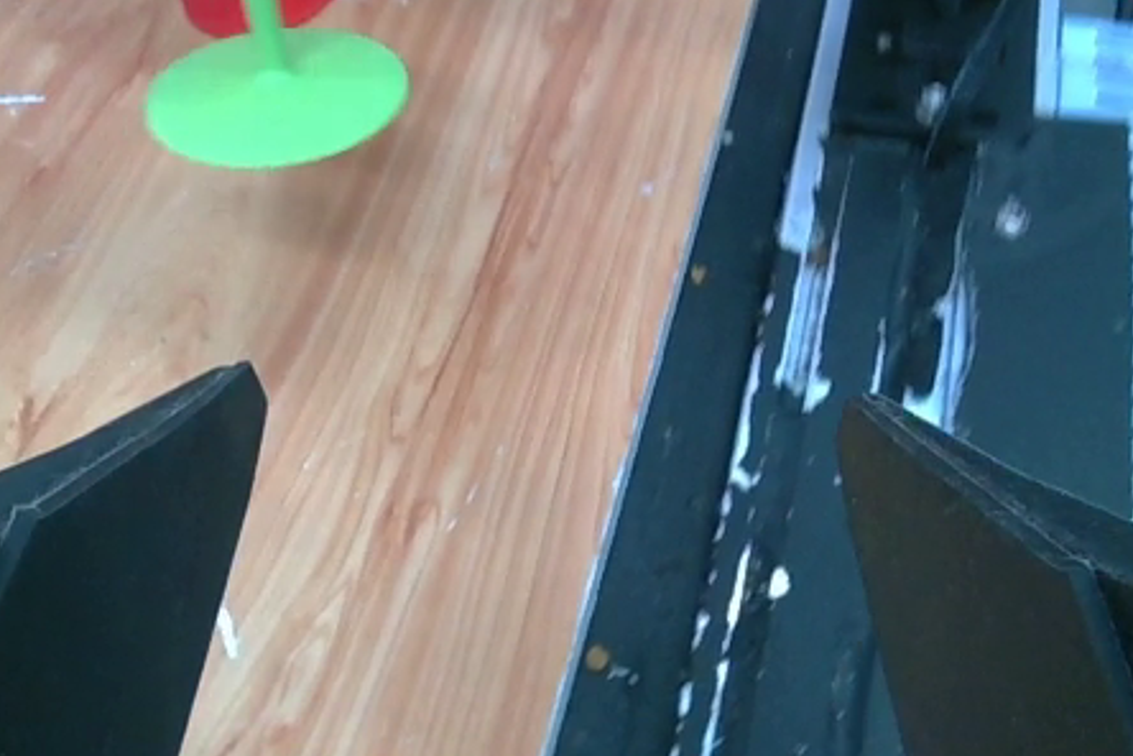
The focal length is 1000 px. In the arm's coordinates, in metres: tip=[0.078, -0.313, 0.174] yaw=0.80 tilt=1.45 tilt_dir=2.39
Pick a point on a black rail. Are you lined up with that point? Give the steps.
Black rail: at (919, 223)
Going straight down, the gripper lands at: (621, 662)
Offset right in the image ≈ 0.107 m
Offset up in the image ≈ 0.143 m
Image right, in the arm's axes = (cos(yaw), sin(yaw)) = (cos(0.80), sin(0.80)) = (0.697, 0.717)
Image up, in the arm's axes = (-sin(yaw), cos(yaw)) = (-0.717, 0.697)
Move = offset right * image right + offset up * image up = 0.107 * (0.697, 0.717) + 0.143 * (-0.717, 0.697) = (-0.028, 0.176) m
Goal = tip + move = (0.078, -0.313) + (-0.028, 0.176) = (0.050, -0.137) m
Length of the move = sqrt((-0.028)^2 + 0.176^2) = 0.178 m
Lined up (within 0.02 m)? 0.178 >= 0.02, so no
